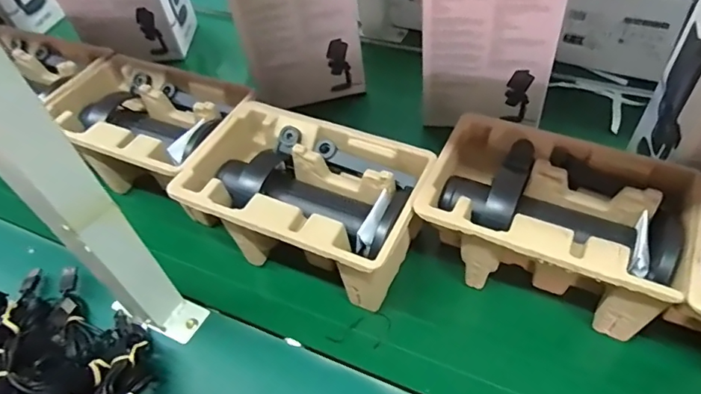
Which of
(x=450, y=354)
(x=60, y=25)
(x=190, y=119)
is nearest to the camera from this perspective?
(x=450, y=354)

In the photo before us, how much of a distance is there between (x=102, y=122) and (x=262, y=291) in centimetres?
25.7

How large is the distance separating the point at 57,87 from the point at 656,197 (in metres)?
0.65

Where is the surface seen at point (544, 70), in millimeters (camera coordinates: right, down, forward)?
(226, -146, 561)

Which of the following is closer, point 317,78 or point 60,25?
point 317,78

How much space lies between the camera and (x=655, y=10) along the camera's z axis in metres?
0.59

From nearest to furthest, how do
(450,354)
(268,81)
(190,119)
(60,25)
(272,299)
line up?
(450,354) → (272,299) → (190,119) → (268,81) → (60,25)

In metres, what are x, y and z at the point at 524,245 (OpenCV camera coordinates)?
(0.143, 0.040, 0.391)

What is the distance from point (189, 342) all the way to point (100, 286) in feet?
0.41

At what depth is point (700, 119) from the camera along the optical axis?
415mm

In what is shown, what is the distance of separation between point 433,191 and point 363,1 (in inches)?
17.55

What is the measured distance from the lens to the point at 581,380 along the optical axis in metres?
0.45

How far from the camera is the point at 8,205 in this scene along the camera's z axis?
39.50 inches

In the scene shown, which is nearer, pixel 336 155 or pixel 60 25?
pixel 336 155

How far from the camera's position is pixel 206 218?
566 millimetres

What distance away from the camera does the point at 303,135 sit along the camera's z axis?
1.668 ft

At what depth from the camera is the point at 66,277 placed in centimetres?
50.8

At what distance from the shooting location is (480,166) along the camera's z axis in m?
0.50

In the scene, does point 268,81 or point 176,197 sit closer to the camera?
point 176,197

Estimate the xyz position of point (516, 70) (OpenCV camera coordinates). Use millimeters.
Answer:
(195, -148, 568)

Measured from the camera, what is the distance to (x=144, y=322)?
486 mm

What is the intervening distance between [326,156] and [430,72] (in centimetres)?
18.8

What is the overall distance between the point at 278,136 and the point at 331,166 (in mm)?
65
